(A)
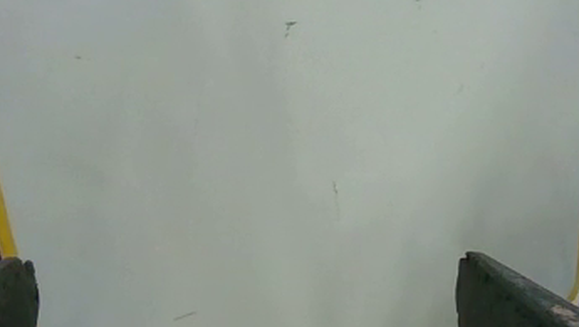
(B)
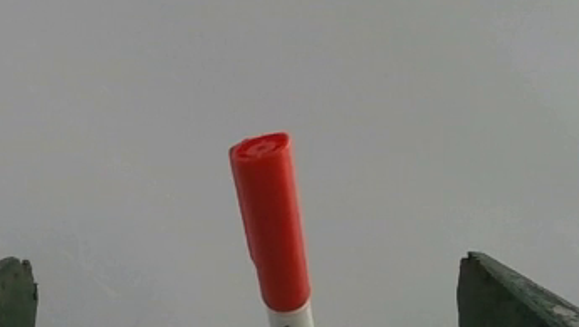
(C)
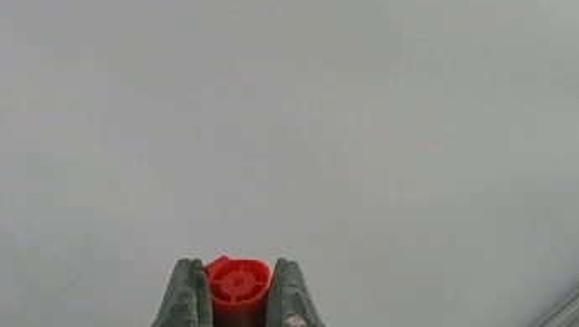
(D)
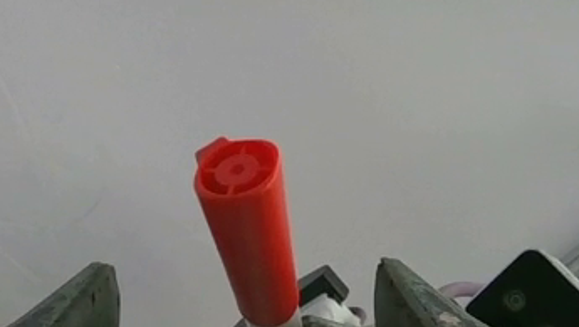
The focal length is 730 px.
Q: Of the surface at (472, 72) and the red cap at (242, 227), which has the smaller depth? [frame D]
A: red cap at (242, 227)
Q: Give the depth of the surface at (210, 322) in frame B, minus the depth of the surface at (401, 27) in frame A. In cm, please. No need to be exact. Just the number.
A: 44
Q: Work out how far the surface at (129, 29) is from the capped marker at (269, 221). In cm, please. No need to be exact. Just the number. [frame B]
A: 67
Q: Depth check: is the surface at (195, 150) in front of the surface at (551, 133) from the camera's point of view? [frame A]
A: Yep
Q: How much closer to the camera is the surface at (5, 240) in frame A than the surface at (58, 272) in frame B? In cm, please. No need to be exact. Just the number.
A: 50
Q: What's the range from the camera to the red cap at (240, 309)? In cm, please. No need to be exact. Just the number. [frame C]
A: 12
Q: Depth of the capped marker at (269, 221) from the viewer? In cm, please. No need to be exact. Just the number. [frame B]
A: 15
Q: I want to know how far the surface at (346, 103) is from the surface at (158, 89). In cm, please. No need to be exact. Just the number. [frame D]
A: 19
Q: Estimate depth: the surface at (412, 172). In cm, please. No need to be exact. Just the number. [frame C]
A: 78
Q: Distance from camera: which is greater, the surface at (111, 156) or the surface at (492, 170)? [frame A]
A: surface at (492, 170)
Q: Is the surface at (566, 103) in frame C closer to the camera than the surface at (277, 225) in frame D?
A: Nope
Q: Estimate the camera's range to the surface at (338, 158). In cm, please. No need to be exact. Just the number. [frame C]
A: 77
